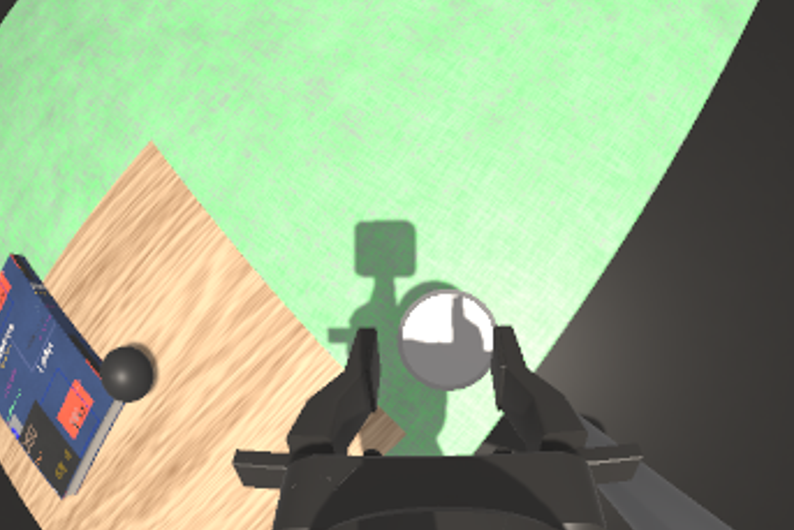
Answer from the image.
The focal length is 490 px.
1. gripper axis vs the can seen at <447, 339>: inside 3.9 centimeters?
no
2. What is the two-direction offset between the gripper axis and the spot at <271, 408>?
Move 15.3 centimeters to the left and 21.4 centimeters down.
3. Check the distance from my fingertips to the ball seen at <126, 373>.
roughly 36.7 centimeters
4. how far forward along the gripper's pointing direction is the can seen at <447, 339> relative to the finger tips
10.5 centimeters ahead.
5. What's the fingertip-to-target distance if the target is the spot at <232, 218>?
That's about 35.1 centimeters.
